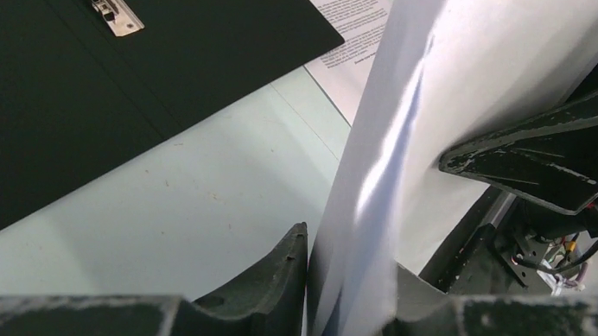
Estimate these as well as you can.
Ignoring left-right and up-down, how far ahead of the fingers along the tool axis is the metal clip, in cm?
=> 26.2 centimetres
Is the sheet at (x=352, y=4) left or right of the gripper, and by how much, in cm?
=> right 3.1 centimetres
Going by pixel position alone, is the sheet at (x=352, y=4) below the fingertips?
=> no
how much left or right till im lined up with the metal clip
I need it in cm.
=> left 20.1 centimetres
